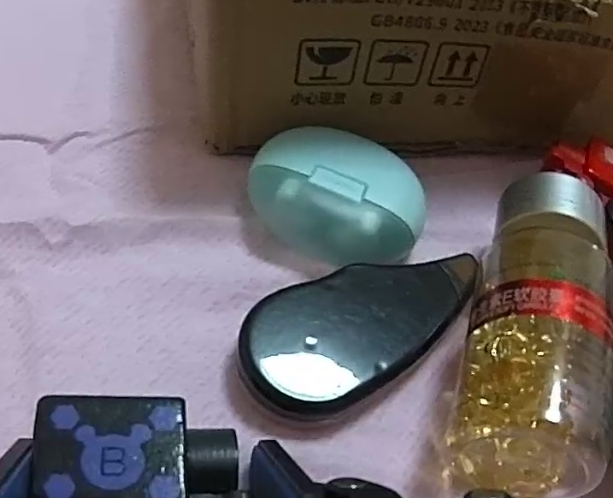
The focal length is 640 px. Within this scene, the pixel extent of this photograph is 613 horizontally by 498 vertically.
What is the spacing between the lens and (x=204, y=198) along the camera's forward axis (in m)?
0.213

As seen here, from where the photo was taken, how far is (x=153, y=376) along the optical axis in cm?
17.1

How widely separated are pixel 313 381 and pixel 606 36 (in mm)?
165

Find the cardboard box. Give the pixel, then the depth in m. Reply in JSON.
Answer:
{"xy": [456, 71], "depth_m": 0.214}

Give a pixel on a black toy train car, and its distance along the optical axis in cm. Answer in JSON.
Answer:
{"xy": [110, 466], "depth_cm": 12.2}

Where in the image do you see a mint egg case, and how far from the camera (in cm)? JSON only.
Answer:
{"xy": [337, 195], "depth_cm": 19.5}

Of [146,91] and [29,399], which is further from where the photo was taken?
[146,91]

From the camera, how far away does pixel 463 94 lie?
0.224 metres

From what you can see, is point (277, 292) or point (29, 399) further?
point (277, 292)

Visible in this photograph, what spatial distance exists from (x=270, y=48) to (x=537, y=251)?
0.325 feet

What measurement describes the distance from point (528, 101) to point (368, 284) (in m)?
0.104

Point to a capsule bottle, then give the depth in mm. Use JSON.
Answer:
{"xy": [542, 345], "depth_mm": 153}

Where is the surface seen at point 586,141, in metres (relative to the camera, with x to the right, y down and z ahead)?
(0.124, -0.047, 0.256)

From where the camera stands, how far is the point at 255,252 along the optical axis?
20.2 centimetres

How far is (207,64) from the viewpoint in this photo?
0.641 feet

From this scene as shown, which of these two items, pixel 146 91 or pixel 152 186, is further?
pixel 146 91

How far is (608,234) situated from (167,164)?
0.519ft

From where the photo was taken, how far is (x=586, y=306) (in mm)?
158

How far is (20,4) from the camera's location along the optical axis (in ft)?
0.895

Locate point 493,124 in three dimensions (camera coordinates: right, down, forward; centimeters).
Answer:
(7.5, -4.8, 24.0)

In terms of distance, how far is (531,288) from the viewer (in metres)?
0.164
